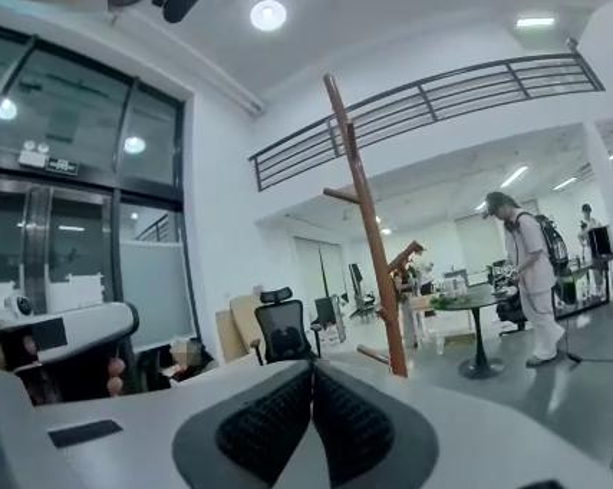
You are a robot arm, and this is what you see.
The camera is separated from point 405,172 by 3.05 m.
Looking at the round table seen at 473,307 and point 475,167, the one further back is point 475,167.
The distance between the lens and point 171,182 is 3.10 m.
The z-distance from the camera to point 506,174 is 3.71 m.
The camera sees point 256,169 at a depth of 4.27 m.
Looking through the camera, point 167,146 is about 3.11 m away.
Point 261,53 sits 3.33 m from the camera.
